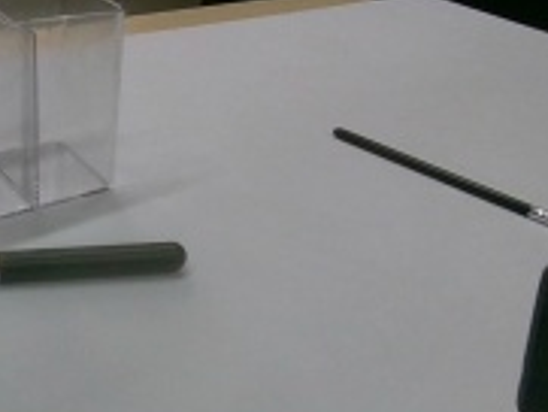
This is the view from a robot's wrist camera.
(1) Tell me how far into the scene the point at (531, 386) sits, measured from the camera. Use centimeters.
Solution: 8.5
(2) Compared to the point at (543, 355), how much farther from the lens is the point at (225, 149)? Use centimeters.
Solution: 28.4
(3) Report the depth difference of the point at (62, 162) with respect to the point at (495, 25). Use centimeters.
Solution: -39.2
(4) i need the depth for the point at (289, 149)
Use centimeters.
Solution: 38.0
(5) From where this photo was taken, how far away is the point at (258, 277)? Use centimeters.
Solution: 27.3
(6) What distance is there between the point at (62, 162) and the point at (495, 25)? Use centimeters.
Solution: 51.0
